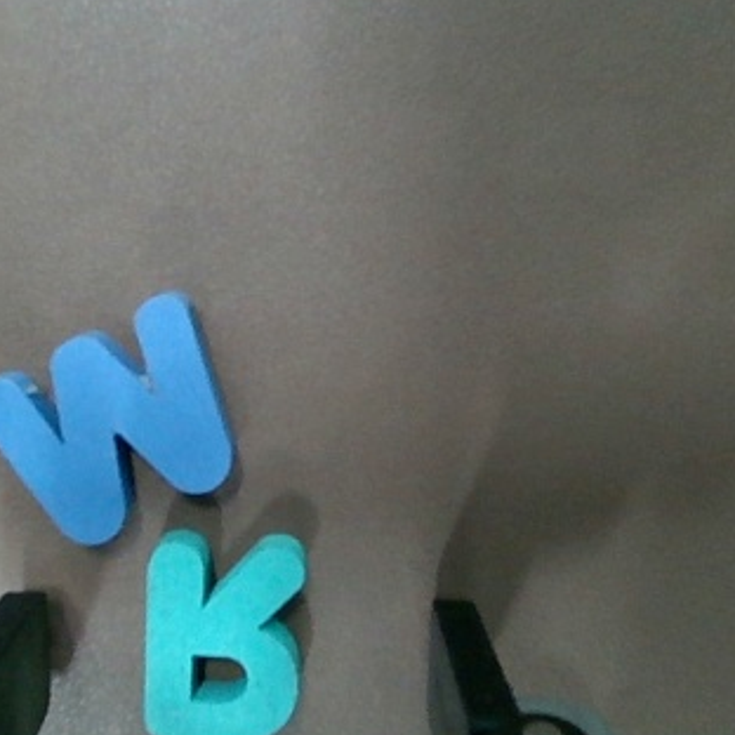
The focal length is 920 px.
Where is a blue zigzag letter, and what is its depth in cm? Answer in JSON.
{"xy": [163, 408], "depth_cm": 14.3}
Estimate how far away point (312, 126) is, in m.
0.145
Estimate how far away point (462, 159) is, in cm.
14.5
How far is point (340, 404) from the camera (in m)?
0.149
